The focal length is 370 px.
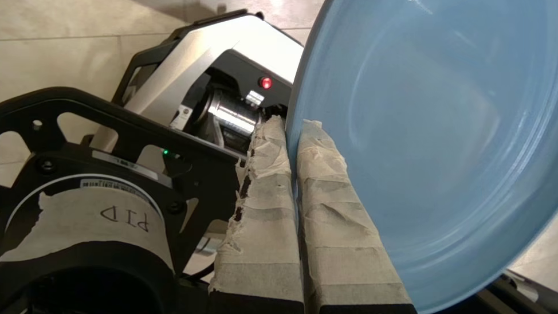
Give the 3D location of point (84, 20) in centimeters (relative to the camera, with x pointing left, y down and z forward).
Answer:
(49.7, -34.9, 91.3)

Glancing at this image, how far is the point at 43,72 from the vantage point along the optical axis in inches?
36.41

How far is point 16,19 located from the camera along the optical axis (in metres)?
0.859

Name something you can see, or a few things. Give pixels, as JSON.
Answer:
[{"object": "plate", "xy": [464, 116]}]

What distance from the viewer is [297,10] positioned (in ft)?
3.601

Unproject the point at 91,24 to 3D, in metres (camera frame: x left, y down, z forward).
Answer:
(0.481, -0.342, 0.921)

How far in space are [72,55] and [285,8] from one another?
0.601m

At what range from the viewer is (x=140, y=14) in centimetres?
95.2

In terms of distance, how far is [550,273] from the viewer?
7.387ft

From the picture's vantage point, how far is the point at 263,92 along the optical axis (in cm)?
89.0

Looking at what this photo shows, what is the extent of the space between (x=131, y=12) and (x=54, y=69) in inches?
9.84

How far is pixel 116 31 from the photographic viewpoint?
94.9cm

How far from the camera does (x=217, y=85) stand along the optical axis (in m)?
0.899

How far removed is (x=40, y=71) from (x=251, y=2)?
595 mm
